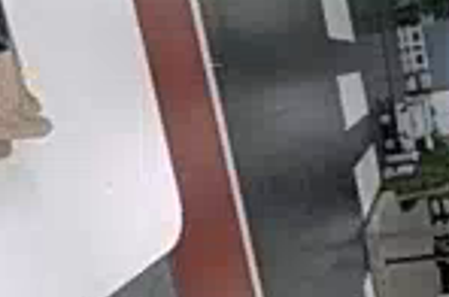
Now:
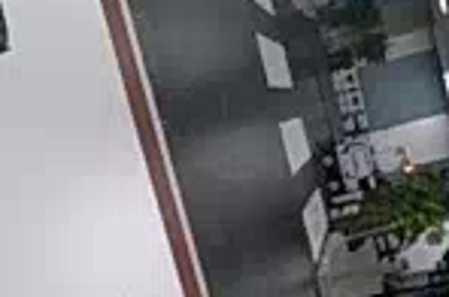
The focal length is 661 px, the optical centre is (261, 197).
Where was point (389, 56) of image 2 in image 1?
out of view
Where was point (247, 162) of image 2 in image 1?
[300, 114]
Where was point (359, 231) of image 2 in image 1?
[412, 192]
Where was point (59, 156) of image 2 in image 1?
[45, 32]
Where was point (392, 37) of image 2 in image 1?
out of view
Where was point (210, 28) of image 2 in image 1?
out of view
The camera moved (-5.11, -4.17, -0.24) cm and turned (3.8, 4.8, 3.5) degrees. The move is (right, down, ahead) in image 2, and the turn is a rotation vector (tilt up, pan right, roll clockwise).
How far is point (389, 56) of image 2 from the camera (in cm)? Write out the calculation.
Same point in image 1: out of view, so can't triangulate
Estimated depth: about 1274.7 cm
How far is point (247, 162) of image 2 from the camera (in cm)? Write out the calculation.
Same point in image 1: (300, 114)
Lens distortion: small
Without the rotation = (300, 114) rotated by (-3.8, -4.8, -3.5) degrees = (241, 158)
Shift in x = 241 - 247 = -6 px, too small to triangulate
Estimated depth: about 489.4 cm
